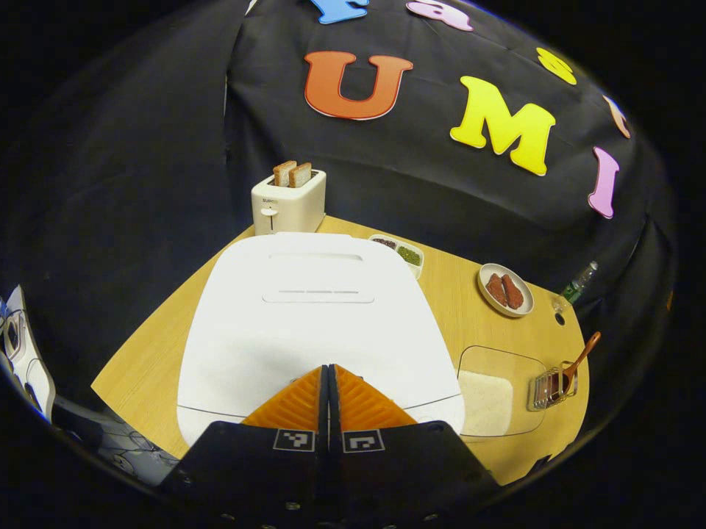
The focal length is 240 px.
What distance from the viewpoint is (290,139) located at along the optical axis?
0.605 m

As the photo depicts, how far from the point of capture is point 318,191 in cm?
50.8

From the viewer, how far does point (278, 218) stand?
0.435 metres

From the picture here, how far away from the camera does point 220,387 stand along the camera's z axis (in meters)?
0.126

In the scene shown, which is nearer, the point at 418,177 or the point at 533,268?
the point at 418,177

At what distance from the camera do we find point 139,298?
52.7 cm

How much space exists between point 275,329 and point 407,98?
0.694 metres

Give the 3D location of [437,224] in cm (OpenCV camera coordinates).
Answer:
(26.6, -14.2, 69.0)

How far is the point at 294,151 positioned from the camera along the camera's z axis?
2.056ft

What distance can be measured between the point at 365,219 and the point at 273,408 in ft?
2.241

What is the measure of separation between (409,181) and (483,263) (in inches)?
16.03

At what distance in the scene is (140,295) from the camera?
529 millimetres

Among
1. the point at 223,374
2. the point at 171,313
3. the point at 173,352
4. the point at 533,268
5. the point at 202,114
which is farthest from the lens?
the point at 533,268

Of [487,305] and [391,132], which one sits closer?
[487,305]

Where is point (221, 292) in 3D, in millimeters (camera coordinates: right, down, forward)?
(-123, 30, 195)

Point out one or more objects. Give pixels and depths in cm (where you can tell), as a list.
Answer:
- wooden table [146,367]
- chopstick holder [551,386]
- cream toaster [289,202]: 41.2 cm
- white rice cooker [315,323]: 19.2 cm
- plate [506,289]: 52.0 cm
- plastic bottle [577,282]

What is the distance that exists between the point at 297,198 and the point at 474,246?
590 millimetres

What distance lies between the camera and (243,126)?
0.589m
